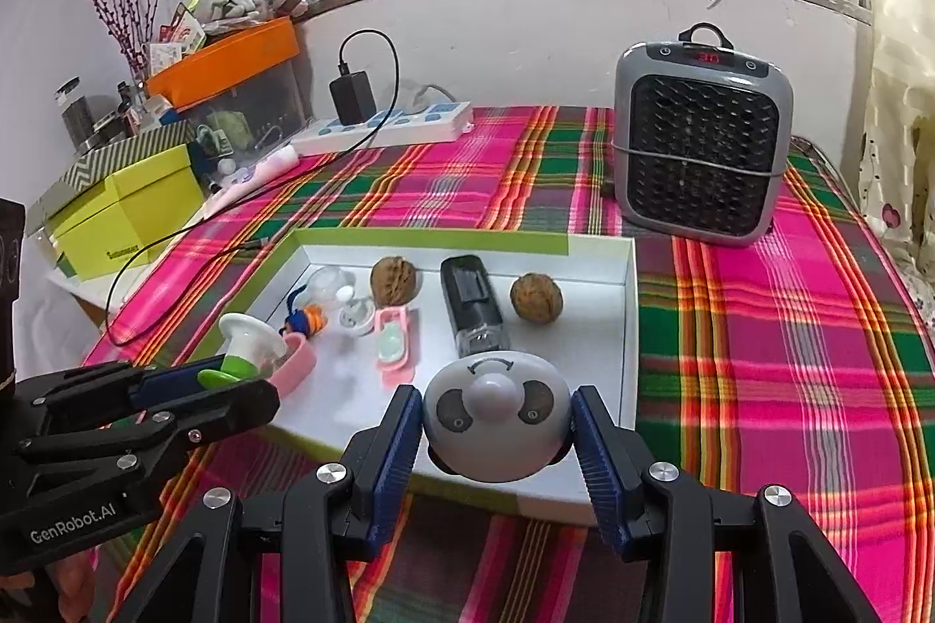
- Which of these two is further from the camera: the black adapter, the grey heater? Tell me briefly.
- The black adapter, by depth.
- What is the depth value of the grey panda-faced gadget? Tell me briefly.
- Around 10.7cm.
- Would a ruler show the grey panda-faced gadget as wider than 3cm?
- yes
